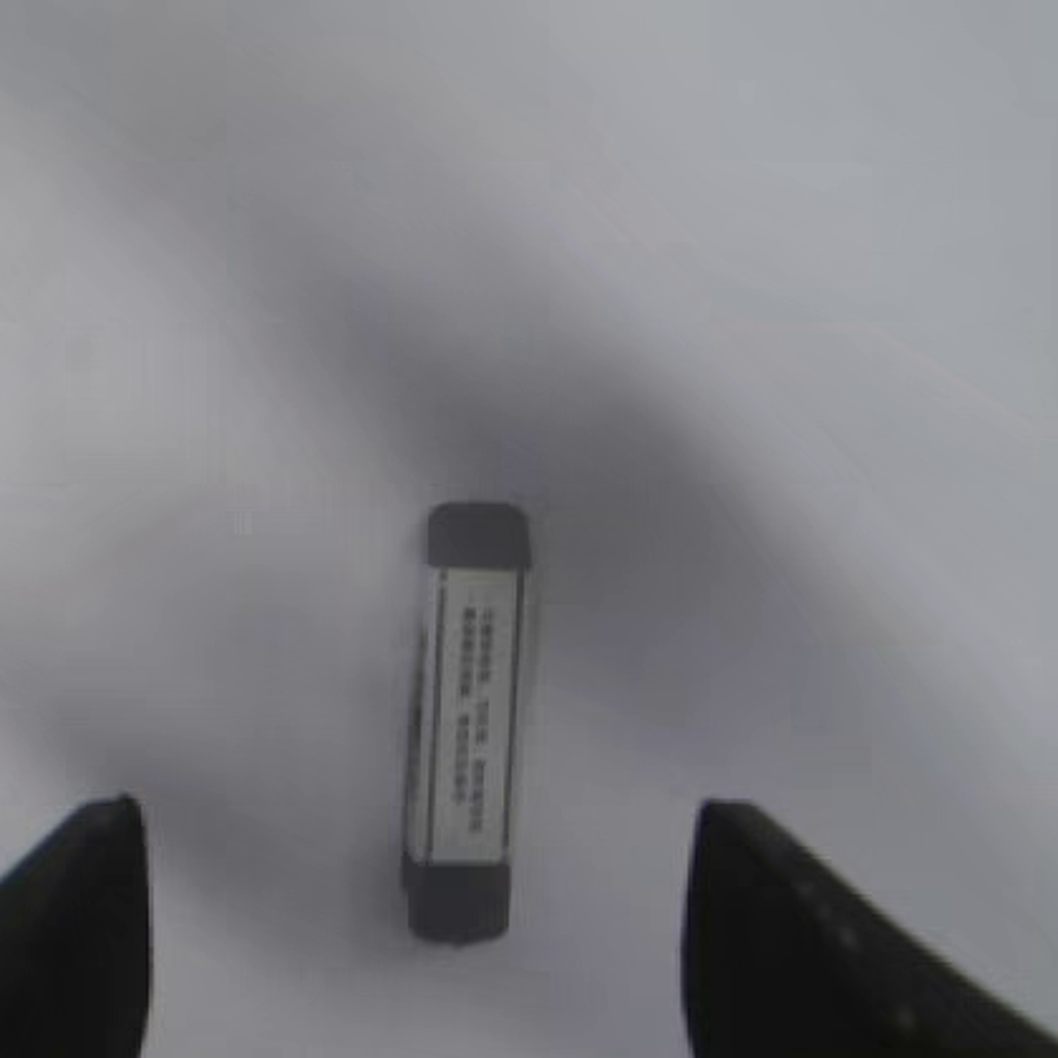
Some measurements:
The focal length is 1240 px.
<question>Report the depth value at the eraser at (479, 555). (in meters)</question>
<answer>0.185</answer>
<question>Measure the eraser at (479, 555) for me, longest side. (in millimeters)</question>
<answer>68</answer>
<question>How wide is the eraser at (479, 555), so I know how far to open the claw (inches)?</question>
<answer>0.6</answer>
